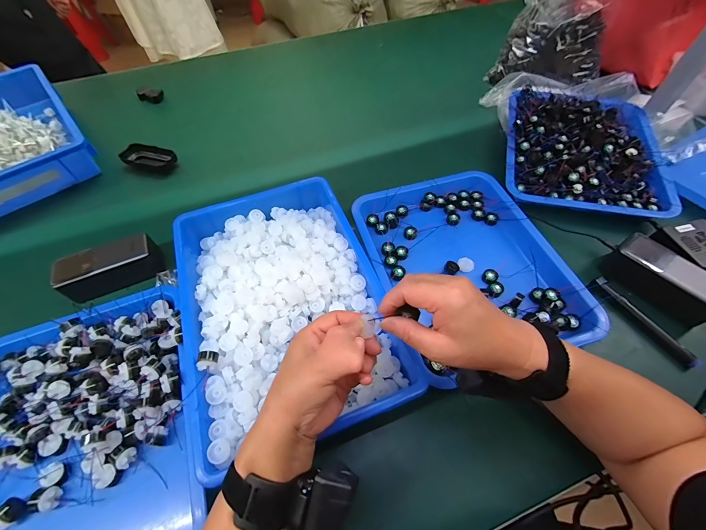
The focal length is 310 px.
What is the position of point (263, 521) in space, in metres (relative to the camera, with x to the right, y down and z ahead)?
(-0.067, 0.192, 0.231)

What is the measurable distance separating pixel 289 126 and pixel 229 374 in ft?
2.12

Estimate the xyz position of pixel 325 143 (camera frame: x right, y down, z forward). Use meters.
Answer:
(-0.068, -0.302, 0.771)

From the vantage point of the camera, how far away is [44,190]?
591mm

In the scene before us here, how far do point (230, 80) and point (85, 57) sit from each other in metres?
0.89

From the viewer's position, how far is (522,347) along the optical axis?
9.91 inches

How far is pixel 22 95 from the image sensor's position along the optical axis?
2.457ft

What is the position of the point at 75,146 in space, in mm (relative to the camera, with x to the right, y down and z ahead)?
(-535, -227, 595)

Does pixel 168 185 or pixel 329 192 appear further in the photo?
pixel 168 185

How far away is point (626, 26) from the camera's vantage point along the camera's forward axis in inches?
27.65

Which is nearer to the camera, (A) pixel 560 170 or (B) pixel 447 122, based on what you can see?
(A) pixel 560 170

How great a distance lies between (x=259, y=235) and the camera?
479 mm

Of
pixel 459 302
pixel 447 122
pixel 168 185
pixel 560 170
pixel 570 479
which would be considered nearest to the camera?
pixel 459 302

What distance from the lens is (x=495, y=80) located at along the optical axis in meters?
0.78

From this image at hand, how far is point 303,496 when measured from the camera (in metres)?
0.25

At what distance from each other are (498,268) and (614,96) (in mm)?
510

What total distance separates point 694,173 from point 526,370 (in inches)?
25.61

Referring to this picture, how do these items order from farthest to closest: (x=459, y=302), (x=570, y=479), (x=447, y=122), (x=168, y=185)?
1. (x=447, y=122)
2. (x=168, y=185)
3. (x=570, y=479)
4. (x=459, y=302)

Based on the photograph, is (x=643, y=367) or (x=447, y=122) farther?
(x=447, y=122)

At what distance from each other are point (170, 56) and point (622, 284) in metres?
2.31

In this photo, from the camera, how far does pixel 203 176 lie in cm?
66.1

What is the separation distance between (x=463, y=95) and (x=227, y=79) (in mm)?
640

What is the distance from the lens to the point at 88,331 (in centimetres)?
40.1
